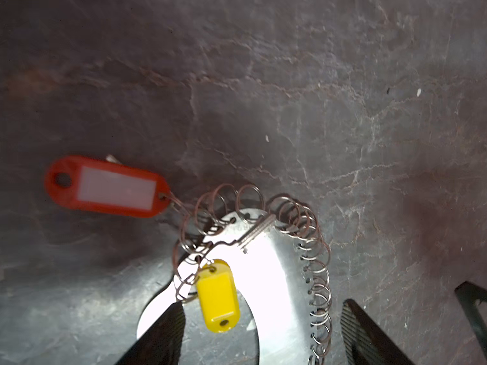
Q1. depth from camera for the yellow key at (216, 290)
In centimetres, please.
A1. 12.9 centimetres

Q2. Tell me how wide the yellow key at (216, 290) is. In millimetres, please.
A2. 22 millimetres

